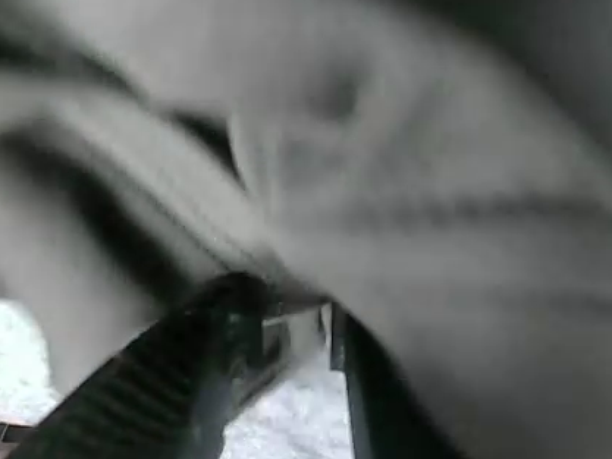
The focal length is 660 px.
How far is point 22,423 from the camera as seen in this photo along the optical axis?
21.9 cm

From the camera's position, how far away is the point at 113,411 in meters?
0.09

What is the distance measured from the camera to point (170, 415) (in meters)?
0.10

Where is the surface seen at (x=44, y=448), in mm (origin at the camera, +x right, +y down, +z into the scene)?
(-33, 28, 87)

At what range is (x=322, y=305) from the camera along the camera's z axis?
0.13 m

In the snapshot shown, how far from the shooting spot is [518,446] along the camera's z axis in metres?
0.09

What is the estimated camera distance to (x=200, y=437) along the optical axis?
0.323 ft

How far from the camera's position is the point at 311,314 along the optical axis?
129mm

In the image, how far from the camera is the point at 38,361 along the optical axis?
0.18 metres

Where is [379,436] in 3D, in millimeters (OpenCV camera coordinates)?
(10, 28, 92)

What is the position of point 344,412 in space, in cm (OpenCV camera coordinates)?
(1.0, 4.8, 17.5)

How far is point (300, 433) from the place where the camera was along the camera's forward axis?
19.4 cm
